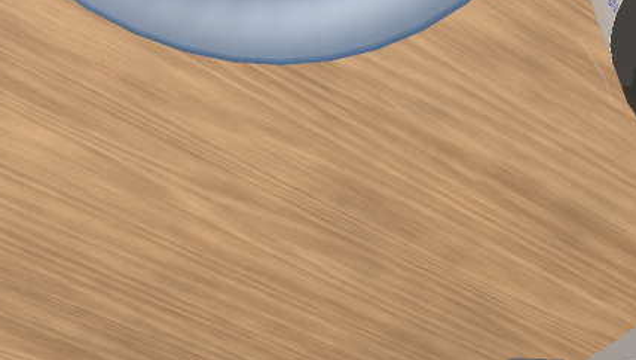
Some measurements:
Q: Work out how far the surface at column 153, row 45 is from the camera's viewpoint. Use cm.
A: Estimated at 29.3 centimetres.
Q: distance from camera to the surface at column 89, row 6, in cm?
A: Depth: 25.9 centimetres.
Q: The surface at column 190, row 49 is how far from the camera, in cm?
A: Close to 26.6 centimetres.
